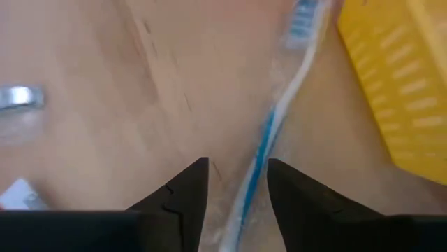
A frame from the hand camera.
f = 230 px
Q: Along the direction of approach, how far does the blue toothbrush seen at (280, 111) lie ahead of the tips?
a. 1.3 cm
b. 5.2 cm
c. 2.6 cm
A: c
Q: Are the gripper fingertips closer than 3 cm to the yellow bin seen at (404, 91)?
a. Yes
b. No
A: b
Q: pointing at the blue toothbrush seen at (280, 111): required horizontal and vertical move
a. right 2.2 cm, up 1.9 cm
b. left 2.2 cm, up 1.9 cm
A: a
